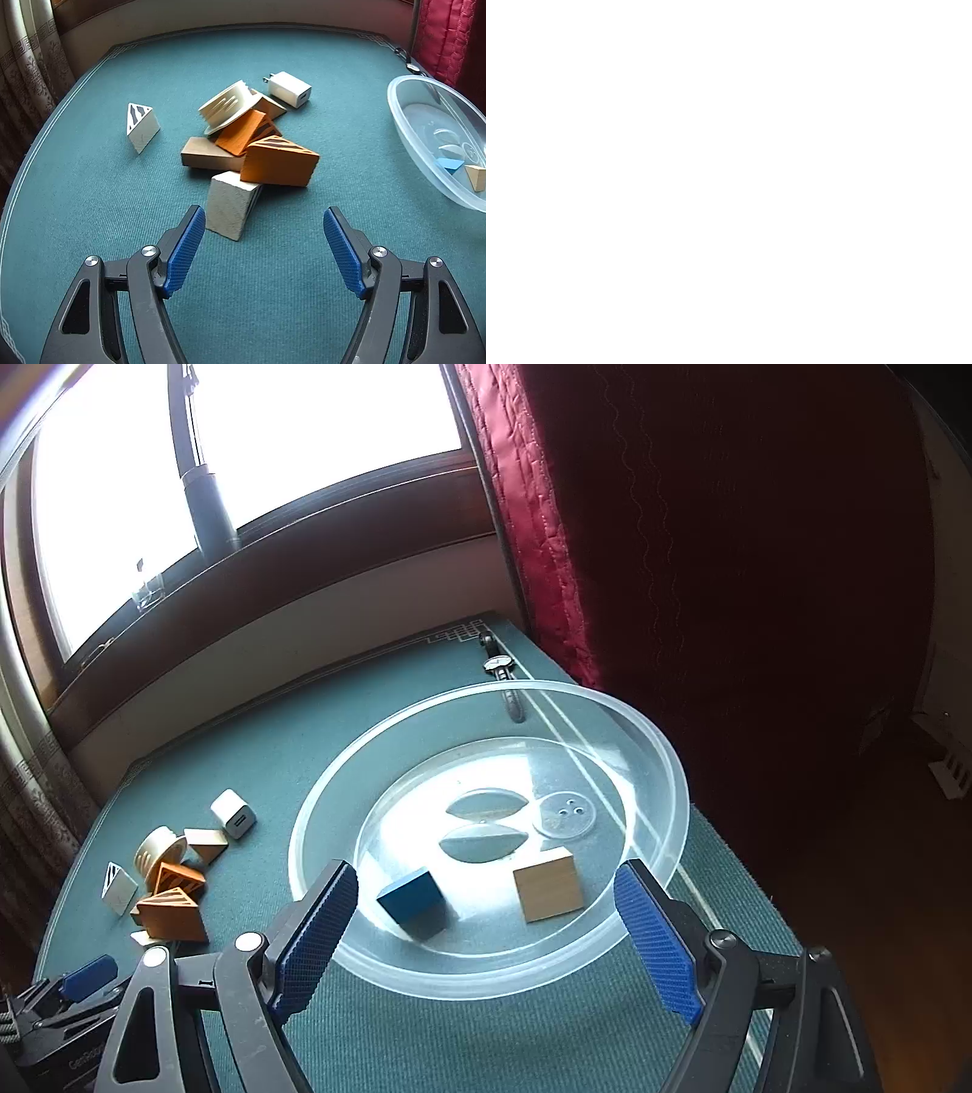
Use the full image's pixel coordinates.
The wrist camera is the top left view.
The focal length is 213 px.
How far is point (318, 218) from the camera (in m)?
0.153
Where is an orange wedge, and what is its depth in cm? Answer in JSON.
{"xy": [279, 164], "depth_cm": 15.4}
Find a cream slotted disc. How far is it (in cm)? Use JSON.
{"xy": [228, 107], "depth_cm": 17.3}
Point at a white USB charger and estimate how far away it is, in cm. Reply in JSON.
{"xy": [290, 89], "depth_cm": 22.5}
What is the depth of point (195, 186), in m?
0.172
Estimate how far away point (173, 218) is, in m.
0.153
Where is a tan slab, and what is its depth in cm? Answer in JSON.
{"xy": [207, 157], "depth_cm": 17.1}
